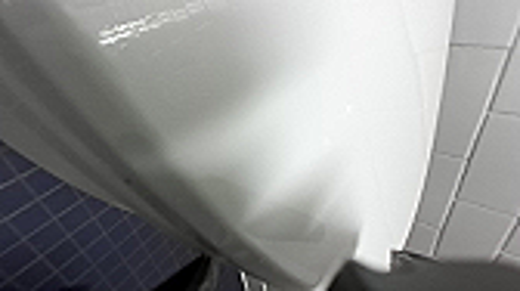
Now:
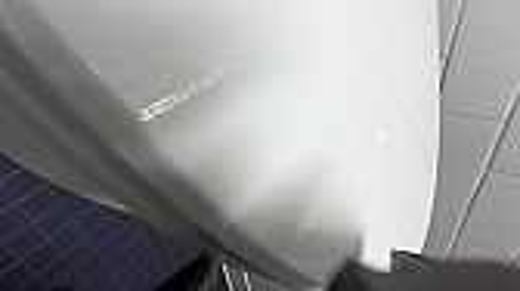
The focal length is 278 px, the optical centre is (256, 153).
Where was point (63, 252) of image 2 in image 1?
[83, 249]
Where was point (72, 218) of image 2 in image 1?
[92, 215]
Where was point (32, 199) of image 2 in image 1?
[53, 196]
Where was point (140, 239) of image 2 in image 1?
[159, 236]
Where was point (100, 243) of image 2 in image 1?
[119, 240]
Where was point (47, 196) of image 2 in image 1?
[67, 194]
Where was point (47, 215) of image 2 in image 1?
[68, 211]
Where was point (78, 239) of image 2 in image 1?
[98, 236]
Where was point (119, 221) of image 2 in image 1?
[138, 218]
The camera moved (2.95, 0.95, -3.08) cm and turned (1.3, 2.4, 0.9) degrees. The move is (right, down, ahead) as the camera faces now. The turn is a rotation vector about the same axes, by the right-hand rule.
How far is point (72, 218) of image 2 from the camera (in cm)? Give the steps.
Same point in image 1: (92, 215)
Lens distortion: small
Corrected for the turn = (92, 215) rotated by (-1.3, -2.4, -0.9) degrees = (76, 226)
Parallax in y = 226 - 218 = 8 px, too small to triangulate
Estimated depth ≈ 61.9 cm
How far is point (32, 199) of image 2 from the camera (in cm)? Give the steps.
Same point in image 1: (53, 196)
Lens distortion: small
Corrected for the turn = (53, 196) rotated by (-1.3, -2.4, -0.9) degrees = (34, 207)
Parallax in y = 207 - 199 = 8 px, too small to triangulate
Estimated depth ≈ 54.5 cm
